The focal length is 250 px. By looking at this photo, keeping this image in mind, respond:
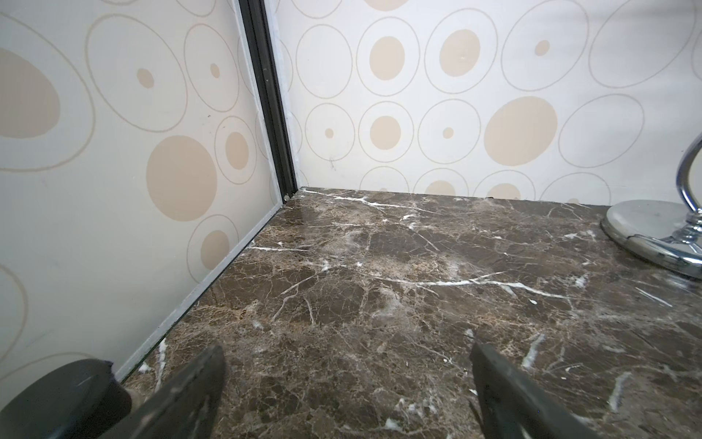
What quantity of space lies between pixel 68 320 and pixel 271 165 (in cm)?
35.8

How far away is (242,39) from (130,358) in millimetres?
444

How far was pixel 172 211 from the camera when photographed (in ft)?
1.01

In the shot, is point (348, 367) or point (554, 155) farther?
point (554, 155)

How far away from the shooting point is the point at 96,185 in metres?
0.23

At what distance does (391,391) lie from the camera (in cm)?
19.3

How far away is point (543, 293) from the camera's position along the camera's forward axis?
25.9 centimetres

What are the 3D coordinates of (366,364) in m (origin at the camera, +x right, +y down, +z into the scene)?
(0.016, 0.117, 0.212)

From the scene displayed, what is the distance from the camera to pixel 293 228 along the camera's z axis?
387mm

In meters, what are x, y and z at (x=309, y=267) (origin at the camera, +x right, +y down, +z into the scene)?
(-0.048, 0.058, 0.313)

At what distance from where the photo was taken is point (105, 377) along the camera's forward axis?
0.376 feet

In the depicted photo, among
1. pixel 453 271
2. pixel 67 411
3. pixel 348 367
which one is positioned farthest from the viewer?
pixel 453 271

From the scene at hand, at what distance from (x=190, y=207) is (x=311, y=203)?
190 millimetres

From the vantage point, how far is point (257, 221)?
1.573 ft

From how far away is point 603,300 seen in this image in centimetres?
24.6

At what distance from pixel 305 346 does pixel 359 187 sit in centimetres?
34.9

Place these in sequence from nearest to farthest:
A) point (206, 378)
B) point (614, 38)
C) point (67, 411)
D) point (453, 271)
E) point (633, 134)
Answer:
point (206, 378) < point (67, 411) < point (453, 271) < point (614, 38) < point (633, 134)

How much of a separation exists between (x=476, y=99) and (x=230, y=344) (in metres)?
0.47

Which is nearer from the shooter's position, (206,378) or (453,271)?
(206,378)

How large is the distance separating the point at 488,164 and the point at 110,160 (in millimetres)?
528

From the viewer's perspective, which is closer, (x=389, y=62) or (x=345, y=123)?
(x=389, y=62)

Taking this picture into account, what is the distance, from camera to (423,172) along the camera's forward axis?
0.48m

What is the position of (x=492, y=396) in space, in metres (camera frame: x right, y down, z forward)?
(0.047, 0.054, 0.080)
